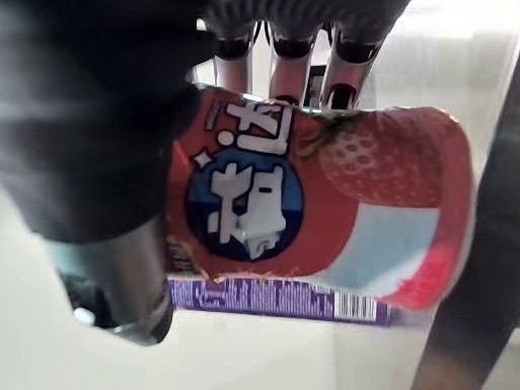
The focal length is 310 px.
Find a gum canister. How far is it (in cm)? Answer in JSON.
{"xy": [324, 206], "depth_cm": 8.2}
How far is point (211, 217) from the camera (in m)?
0.082
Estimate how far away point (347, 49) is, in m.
0.113
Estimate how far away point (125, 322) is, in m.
0.076
